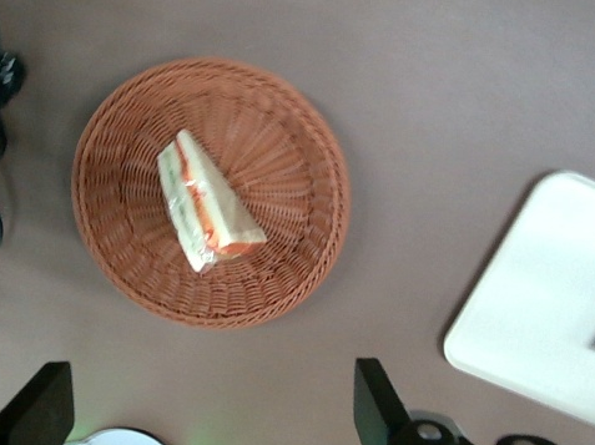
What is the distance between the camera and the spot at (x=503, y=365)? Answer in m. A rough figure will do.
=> 0.61 m
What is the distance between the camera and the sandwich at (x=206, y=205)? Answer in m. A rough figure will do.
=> 0.46 m
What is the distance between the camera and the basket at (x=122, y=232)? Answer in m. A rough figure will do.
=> 0.55 m
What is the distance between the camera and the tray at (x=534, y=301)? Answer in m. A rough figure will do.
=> 0.58 m
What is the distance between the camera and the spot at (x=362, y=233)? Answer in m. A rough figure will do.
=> 0.57 m
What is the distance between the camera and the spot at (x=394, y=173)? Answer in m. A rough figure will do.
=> 0.54 m
